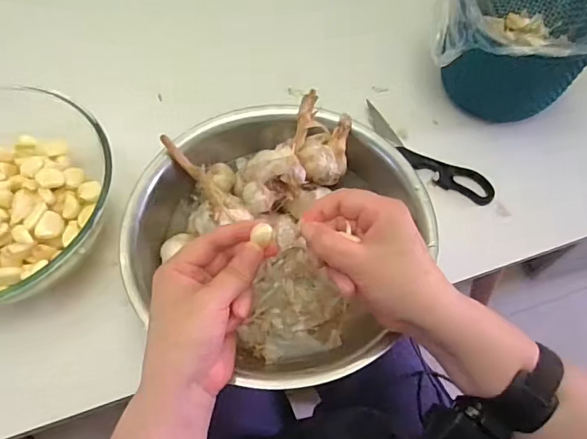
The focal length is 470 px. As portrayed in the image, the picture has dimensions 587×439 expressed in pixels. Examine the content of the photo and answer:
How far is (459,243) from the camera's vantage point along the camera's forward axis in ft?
1.602

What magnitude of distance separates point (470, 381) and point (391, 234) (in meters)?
0.121

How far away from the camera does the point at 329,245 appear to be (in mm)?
334

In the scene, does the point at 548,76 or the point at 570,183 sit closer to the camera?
the point at 548,76

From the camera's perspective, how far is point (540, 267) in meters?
1.100

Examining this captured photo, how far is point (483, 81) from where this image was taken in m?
0.531

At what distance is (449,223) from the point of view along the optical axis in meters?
0.498

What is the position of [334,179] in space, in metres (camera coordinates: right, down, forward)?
(0.041, -0.039, 0.462)

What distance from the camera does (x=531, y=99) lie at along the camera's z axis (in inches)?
20.04

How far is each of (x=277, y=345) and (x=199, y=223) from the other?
0.129 meters

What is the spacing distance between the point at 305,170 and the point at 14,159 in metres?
0.282

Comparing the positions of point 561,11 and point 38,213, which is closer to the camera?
point 38,213

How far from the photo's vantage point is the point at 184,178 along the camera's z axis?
1.584ft

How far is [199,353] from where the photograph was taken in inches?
12.37

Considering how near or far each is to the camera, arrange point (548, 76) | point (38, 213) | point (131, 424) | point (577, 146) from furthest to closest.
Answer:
point (577, 146), point (548, 76), point (38, 213), point (131, 424)

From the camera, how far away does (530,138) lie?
0.782 metres

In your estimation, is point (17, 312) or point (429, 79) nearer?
point (17, 312)

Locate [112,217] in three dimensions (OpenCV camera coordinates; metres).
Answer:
(-0.172, -0.002, 0.456)

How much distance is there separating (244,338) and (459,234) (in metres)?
0.249

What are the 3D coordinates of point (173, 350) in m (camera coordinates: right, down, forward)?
(-0.078, 0.086, 0.309)

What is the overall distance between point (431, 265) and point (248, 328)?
0.177 m

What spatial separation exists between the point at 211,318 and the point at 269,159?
16.0 cm

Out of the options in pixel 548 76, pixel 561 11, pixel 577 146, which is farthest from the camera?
pixel 577 146
